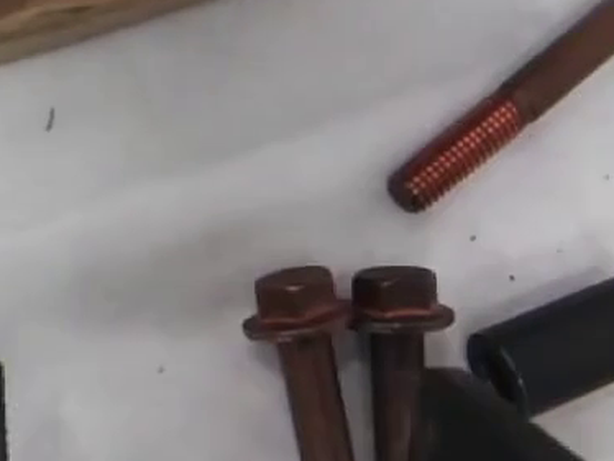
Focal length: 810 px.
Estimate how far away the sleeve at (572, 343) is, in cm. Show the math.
Physical size ≈ 1.7 cm
Edges: (555, 301), (592, 390)
Size in the image = sqrt((592 - 555)^2 + (390 - 301)^2) = 96 px
Depth = focal length * physical size / size in the image = 810 * 1.7 / 96 = 14.3 cm
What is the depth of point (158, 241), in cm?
15.1
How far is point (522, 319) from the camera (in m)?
0.151
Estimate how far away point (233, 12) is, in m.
0.154
